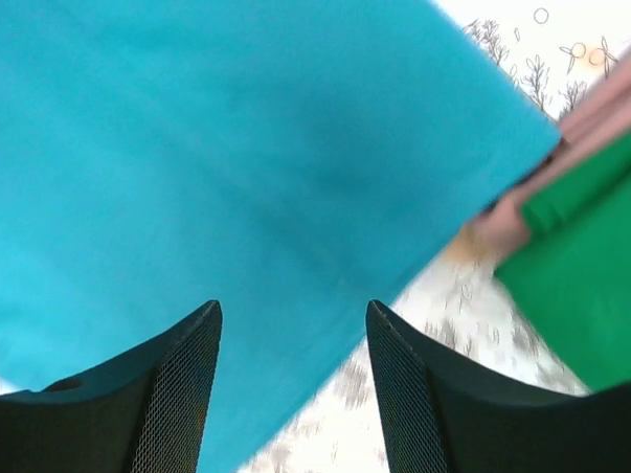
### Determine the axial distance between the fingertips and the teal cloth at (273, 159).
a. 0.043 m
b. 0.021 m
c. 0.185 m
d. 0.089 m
d

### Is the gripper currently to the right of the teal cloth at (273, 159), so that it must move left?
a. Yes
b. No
a

